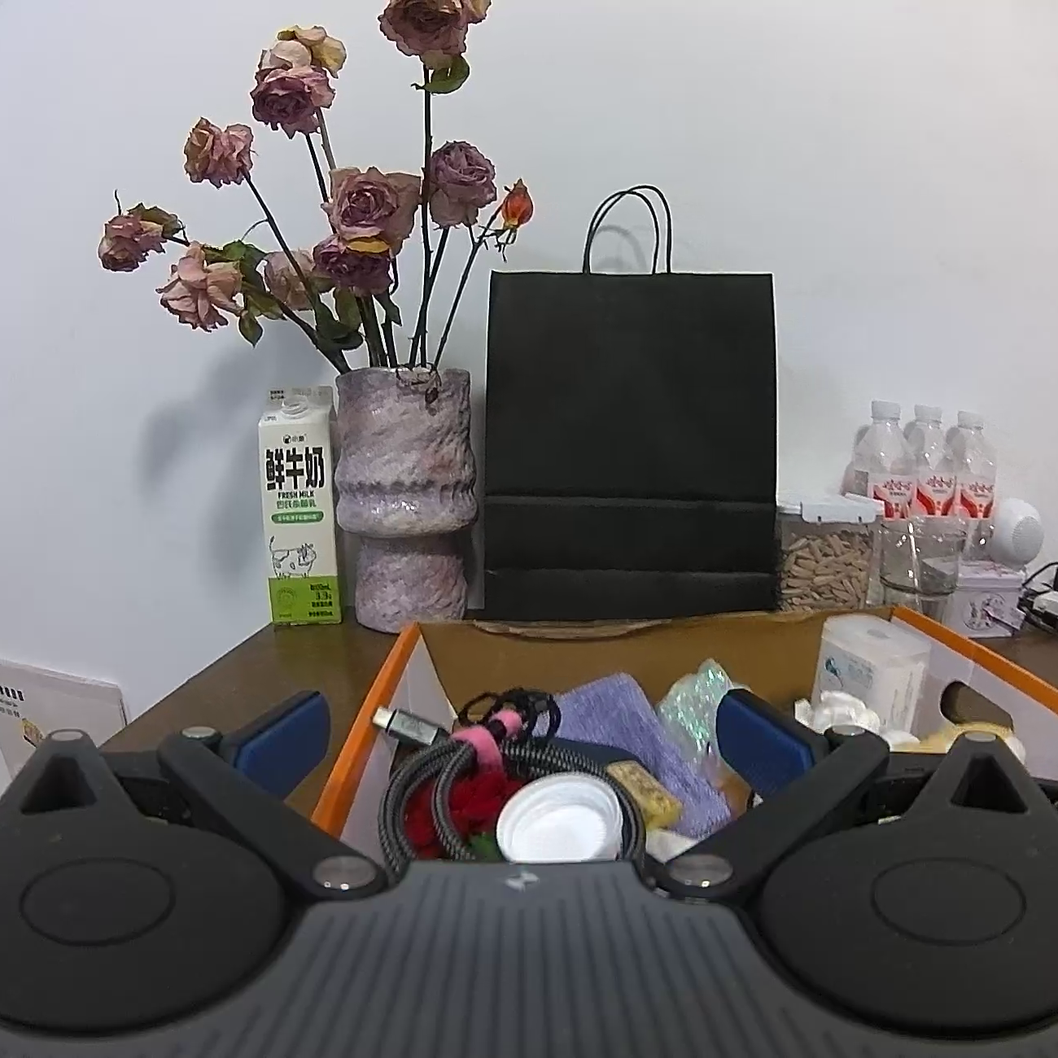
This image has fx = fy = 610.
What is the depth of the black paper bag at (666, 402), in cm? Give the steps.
Actual span: about 24.9 cm
Opposite edges: (487, 402), (776, 402)
Span in pixels = 776 - 487 = 289 px
Depth = focal length * actual span / span in pixels = 610 * 24.9 / 289 = 52.6 cm
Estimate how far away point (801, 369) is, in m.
0.58
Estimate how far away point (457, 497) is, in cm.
54.3
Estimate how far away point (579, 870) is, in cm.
5.9
